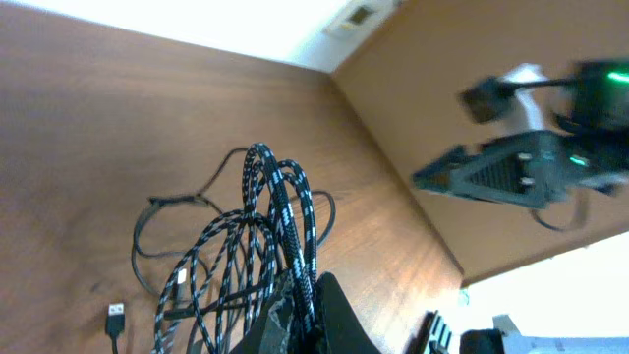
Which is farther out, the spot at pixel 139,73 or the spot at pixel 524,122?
spot at pixel 139,73
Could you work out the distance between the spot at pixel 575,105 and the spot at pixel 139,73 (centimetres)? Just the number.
56.8
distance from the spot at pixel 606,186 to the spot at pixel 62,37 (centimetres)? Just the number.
68.0
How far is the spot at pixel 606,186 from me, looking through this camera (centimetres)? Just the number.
32.2
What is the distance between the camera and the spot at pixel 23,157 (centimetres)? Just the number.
32.0
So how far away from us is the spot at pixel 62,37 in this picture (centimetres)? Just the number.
42.9
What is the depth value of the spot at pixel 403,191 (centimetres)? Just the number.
101.3
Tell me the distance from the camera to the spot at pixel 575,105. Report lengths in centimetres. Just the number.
30.9
